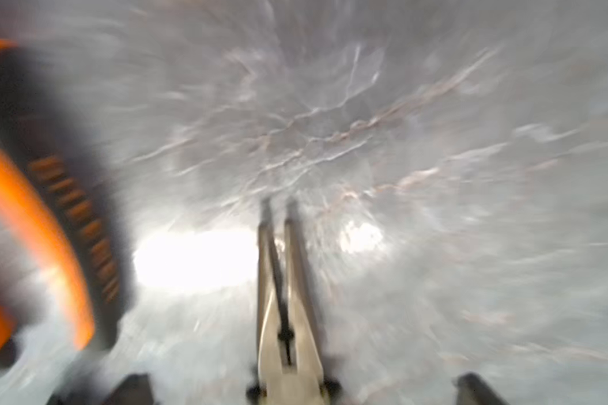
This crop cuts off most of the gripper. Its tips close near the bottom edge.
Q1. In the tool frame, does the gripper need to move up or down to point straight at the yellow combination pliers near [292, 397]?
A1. Down.

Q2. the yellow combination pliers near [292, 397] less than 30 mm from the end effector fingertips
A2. No.

